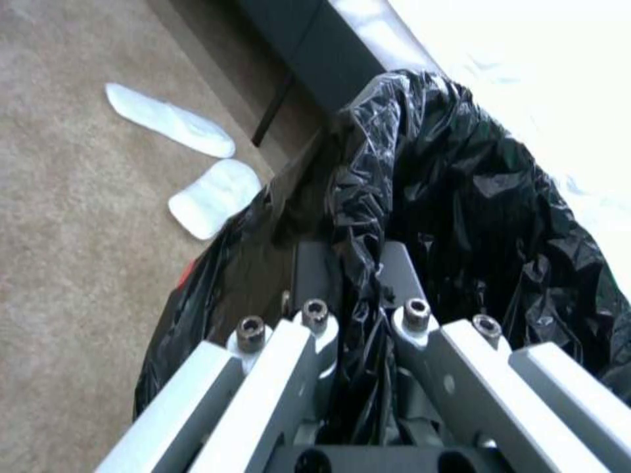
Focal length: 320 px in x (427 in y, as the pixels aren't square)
Operator: depth from camera for the black bag liner located at [473, 196]
I need it in metres. Number only.
Robot: 0.196
Operator: depth from camera for pixel [421, 27]
I need it in metres. Number only.
Robot: 0.673
Operator: depth from camera for pixel [35, 169]
I need it in metres. Number only.
Robot: 0.448
Operator: depth from camera for pixel [421, 210]
I need it in metres. Number only.
Robot: 0.199
Operator: depth from camera for pixel [398, 107]
I need it in metres. Number only.
Robot: 0.160
Operator: depth from camera for pixel [528, 131]
I need it in metres. Number only.
Robot: 0.639
